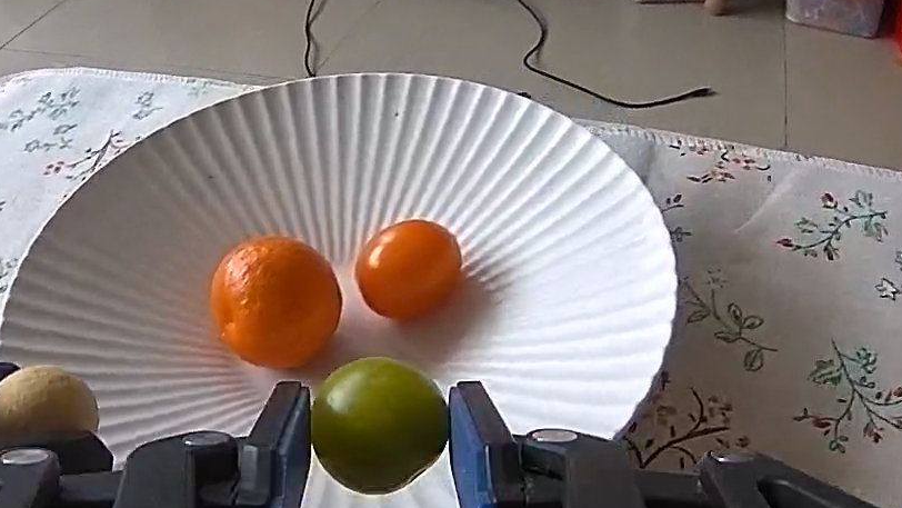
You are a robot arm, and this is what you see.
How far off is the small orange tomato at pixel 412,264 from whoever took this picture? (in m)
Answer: 0.257m
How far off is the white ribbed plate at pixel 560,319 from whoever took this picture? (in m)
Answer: 0.240m
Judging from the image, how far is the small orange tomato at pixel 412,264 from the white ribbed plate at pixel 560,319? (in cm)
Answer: 4.9cm
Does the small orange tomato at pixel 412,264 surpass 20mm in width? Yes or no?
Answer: Yes
